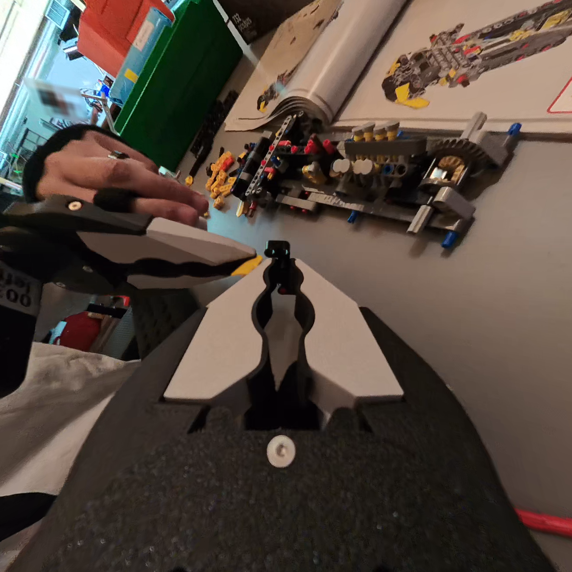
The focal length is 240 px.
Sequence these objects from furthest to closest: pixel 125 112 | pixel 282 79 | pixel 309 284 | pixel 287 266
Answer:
pixel 125 112, pixel 282 79, pixel 287 266, pixel 309 284

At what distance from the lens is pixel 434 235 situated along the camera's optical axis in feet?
0.463

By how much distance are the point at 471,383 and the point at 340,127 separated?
0.217 metres

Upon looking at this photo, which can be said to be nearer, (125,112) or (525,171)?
(525,171)

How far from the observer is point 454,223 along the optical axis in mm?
128

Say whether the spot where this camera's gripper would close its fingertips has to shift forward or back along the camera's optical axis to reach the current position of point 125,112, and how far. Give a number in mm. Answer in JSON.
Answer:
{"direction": "forward", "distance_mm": 395}

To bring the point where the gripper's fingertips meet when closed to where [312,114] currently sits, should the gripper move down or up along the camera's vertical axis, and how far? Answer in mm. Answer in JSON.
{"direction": "up", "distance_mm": 147}

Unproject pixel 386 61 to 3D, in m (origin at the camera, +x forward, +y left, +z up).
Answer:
(0.203, -0.085, 0.190)

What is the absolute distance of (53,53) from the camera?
3.990 meters

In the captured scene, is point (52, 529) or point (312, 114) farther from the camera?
point (312, 114)

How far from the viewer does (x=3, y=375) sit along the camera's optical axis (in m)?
0.135

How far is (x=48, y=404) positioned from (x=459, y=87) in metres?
0.415

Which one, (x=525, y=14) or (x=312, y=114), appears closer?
(x=525, y=14)

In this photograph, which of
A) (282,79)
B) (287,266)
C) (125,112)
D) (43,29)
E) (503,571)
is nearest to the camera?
(503,571)

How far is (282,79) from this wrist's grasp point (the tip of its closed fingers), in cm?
30.5

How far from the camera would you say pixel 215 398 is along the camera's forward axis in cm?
6.4

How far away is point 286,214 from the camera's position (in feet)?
0.761

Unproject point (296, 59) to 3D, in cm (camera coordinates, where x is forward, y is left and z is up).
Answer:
(31.0, -1.4, 29.2)

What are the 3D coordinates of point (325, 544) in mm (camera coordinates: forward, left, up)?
(38, -6, -42)

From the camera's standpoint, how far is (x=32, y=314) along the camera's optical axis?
16.3 cm

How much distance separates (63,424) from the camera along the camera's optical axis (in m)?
0.222

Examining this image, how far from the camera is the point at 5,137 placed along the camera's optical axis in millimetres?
4073

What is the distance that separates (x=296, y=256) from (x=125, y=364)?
0.261 m

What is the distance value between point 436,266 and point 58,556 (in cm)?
16.4

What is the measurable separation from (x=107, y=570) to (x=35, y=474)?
0.255 metres

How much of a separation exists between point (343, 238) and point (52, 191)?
19.8 cm

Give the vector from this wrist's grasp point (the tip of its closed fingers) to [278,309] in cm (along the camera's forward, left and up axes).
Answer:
(4.8, 0.6, -3.5)
